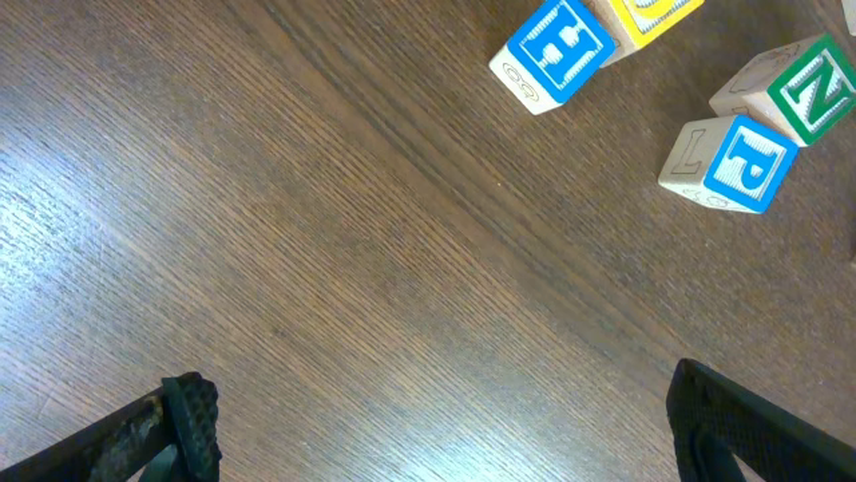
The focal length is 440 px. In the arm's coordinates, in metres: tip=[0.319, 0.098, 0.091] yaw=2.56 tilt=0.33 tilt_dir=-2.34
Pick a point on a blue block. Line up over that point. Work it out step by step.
Blue block: pixel (756, 154)
Spot straight below the gripper: (412, 286)
Gap right in the picture ≈ 0.132 m
Gap up in the picture ≈ 0.060 m
Picture right, in the arm's axes = (cos(yaw), sin(yaw)) = (cos(2.56), sin(2.56)) = (-0.836, 0.549)
Picture up, in the arm's axes = (-sin(yaw), cos(yaw)) = (-0.549, -0.836)
Move = gap right × picture right + gap up × picture up = 0.132 × (-0.836, 0.549) + 0.060 × (-0.549, -0.836) = (-0.143, 0.022) m
New position = tip + move = (0.319, 0.098) + (-0.143, 0.022) = (0.176, 0.120) m
Length of the move = √((-0.143)² + 0.022²) = 0.145 m
Lined up to begin with (within 0.02 m)? 0.145 ≥ 0.02, so no
